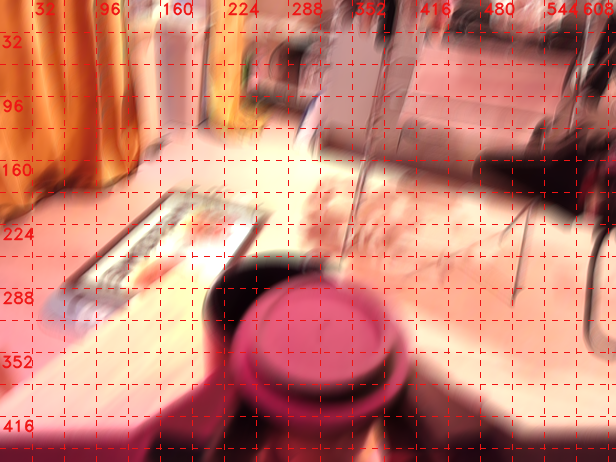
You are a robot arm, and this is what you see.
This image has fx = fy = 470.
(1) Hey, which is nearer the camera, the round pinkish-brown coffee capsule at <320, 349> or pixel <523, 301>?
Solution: The round pinkish-brown coffee capsule at <320, 349> is the nearer one.
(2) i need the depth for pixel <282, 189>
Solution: Around 2.15 metres.
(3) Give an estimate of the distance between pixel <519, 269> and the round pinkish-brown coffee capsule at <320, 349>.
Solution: I get 1.82 metres.
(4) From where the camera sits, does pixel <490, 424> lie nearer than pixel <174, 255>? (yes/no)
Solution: yes
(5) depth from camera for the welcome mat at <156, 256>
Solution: It's about 1.63 metres away.
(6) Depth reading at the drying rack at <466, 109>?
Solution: Its depth is about 1.57 metres.
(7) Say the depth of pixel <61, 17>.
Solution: It's about 1.56 metres away.
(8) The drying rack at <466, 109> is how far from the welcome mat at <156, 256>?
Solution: ~1.15 metres
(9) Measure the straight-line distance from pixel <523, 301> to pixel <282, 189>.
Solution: Approximately 1.09 metres.
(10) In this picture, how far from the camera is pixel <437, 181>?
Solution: Close to 2.42 metres.
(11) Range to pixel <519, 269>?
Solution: 1.73 metres, roughly.
